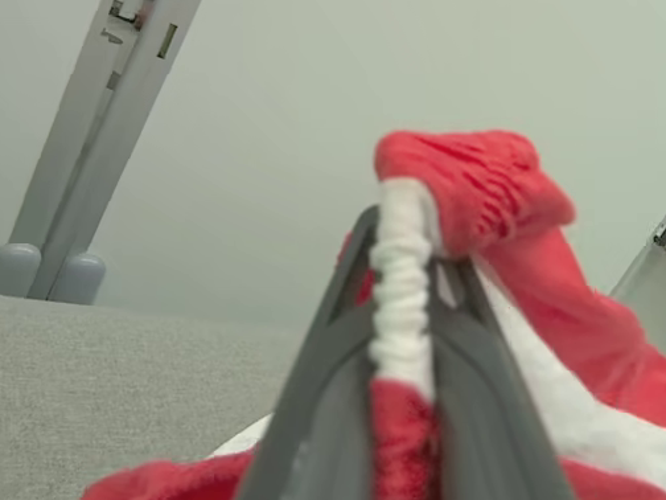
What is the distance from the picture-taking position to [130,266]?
0.741m

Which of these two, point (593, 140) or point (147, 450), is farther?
point (593, 140)

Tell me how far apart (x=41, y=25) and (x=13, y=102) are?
0.247 feet

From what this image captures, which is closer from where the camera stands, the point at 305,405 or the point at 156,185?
the point at 305,405

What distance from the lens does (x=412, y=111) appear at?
2.579ft

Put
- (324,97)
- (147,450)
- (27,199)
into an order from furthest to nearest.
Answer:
(324,97)
(27,199)
(147,450)

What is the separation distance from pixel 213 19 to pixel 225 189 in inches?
7.69

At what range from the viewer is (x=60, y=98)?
1.970ft

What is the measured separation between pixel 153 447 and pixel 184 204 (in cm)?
42.0

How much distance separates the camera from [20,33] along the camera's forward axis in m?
0.555

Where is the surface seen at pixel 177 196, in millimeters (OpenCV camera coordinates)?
(-168, -60, 714)

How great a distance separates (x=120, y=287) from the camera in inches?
29.56

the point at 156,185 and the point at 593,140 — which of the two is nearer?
the point at 156,185

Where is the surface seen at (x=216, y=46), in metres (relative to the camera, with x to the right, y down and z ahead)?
(-0.116, -0.203, 0.636)

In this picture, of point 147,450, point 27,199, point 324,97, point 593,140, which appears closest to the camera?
point 147,450

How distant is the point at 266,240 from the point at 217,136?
0.523 ft

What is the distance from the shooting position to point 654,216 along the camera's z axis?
115.4cm

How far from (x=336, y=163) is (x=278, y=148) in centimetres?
8.2

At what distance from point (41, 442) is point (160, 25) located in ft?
1.372

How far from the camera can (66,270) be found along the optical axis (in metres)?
0.708

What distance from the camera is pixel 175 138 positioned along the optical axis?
2.212 ft

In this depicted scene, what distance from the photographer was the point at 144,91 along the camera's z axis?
634 mm

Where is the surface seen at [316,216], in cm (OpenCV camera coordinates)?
(-1.9, -4.3, 81.3)
